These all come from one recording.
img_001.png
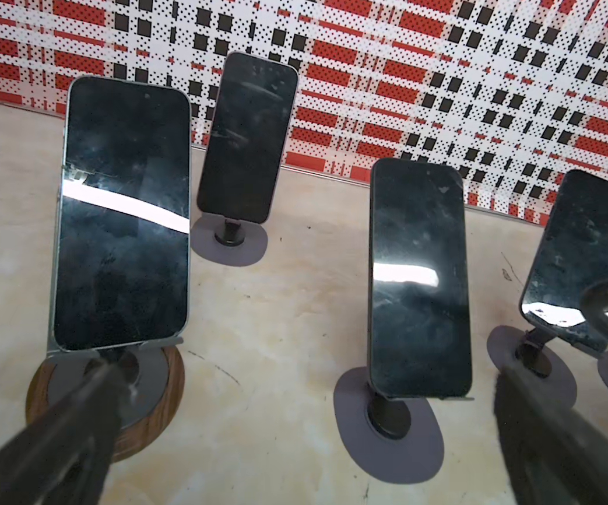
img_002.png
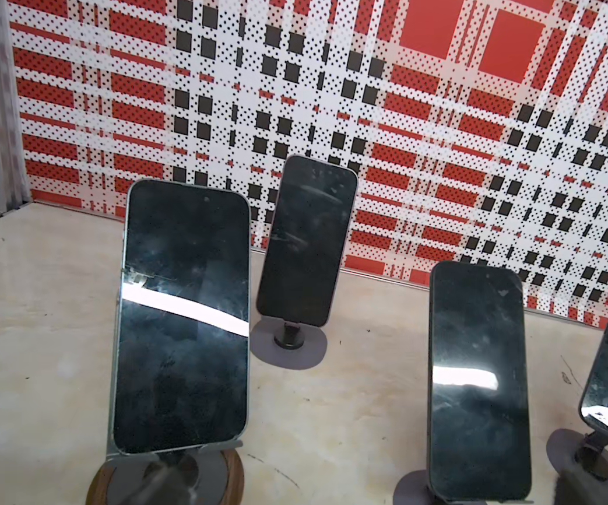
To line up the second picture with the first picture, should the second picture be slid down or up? Up
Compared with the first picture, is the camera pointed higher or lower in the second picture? Higher
